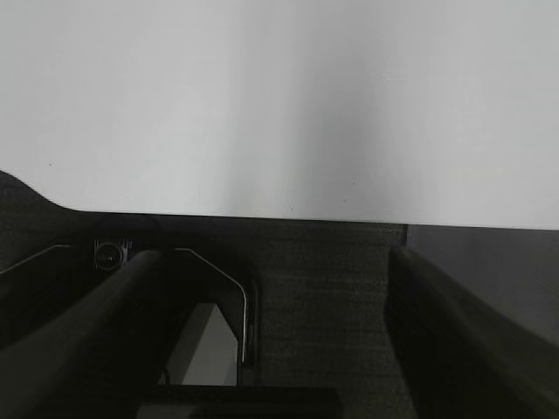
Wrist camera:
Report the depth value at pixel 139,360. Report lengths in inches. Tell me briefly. Measured from the camera, pixel 139,360 is 4.0 in away.
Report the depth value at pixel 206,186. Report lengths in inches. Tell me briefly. Measured from the camera, pixel 206,186 is 10.4 in away.
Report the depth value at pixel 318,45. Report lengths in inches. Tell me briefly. Measured from the camera, pixel 318,45 is 10.4 in away.
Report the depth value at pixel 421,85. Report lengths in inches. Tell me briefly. Measured from the camera, pixel 421,85 is 10.4 in away.
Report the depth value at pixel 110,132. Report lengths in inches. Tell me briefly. Measured from the camera, pixel 110,132 is 10.4 in away.
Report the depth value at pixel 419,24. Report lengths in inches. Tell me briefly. Measured from the camera, pixel 419,24 is 10.4 in away.
